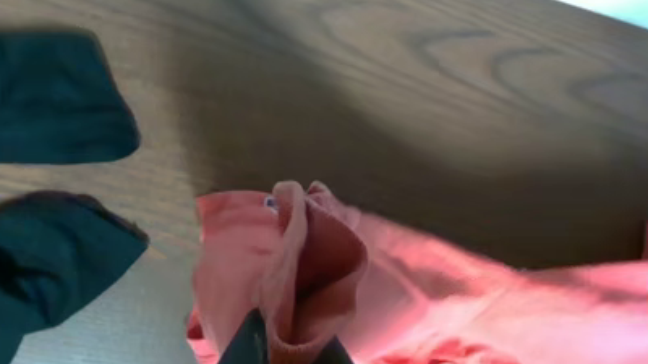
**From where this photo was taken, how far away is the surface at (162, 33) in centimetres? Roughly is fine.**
45

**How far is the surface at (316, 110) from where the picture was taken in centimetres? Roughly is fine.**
49

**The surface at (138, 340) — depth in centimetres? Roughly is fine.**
41

